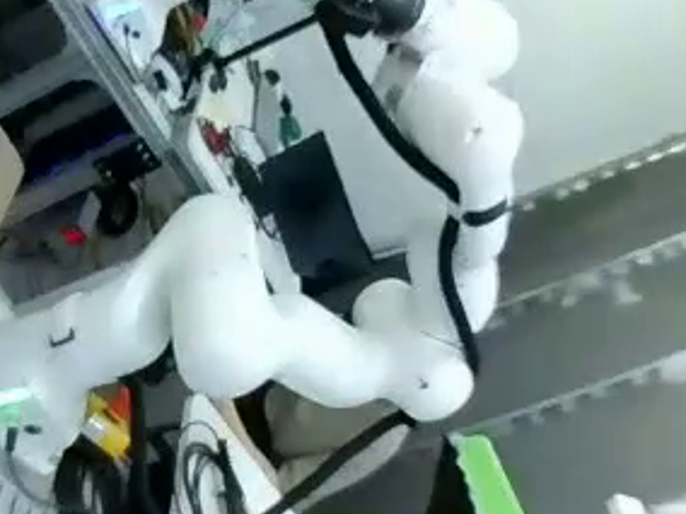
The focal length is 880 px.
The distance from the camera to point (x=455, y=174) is 90 cm.
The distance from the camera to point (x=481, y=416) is 353 cm.
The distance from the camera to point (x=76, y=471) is 116 cm.
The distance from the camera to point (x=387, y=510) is 335 cm.
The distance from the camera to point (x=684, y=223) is 383 cm.
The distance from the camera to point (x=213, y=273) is 95 cm.
